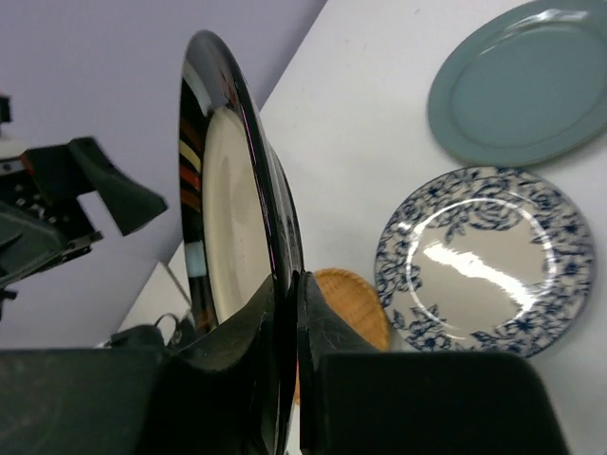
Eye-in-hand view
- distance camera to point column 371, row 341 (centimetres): 8.0
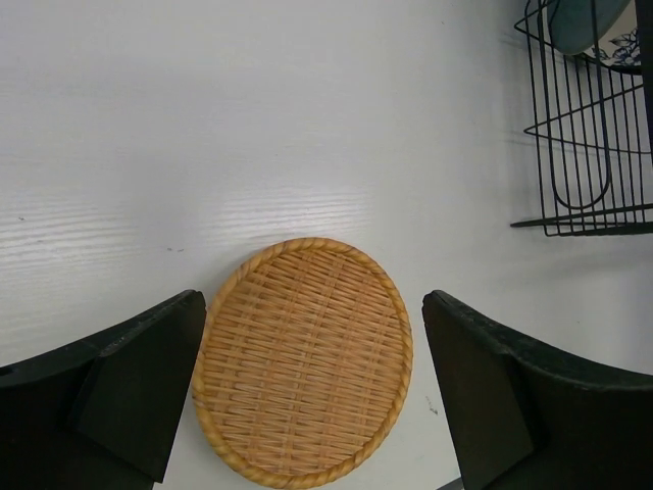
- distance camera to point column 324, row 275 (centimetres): 29.8
